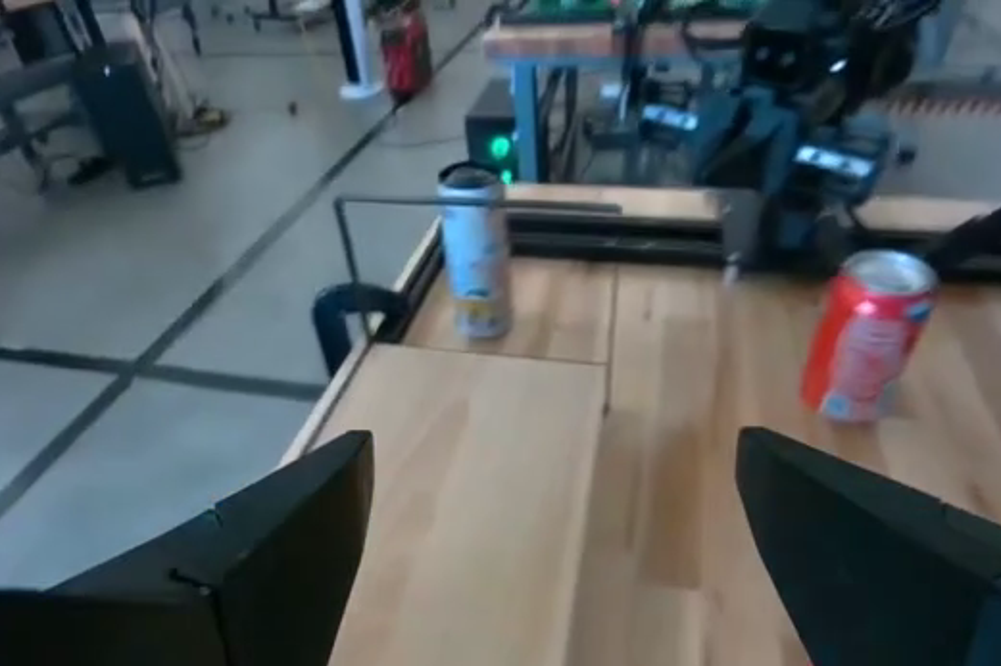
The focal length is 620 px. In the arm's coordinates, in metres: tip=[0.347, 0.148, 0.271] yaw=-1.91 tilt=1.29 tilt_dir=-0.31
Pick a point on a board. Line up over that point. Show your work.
Board: pixel (481, 478)
Spot straight below the gripper: below the image
Offset right in the image ≈ -0.046 m
Offset up in the image ≈ 0.204 m
Image right, in the arm's axes = (cos(yaw), sin(yaw)) = (cos(-1.91), sin(-1.91)) = (-0.333, -0.943)
Image up, in the arm's axes = (-sin(yaw), cos(yaw)) = (0.943, -0.333)
Move = offset right × image right + offset up × image up = -0.046 × (-0.333, -0.943) + 0.204 × (0.943, -0.333) = (0.208, -0.025) m
Goal = tip + move = (0.347, 0.148) + (0.208, -0.025) = (0.555, 0.123) m
Distance to move = √(0.208² + (-0.025)²) = 0.209 m
Lined up before moving (within 0.02 m)? 0.209 ≥ 0.02, so no
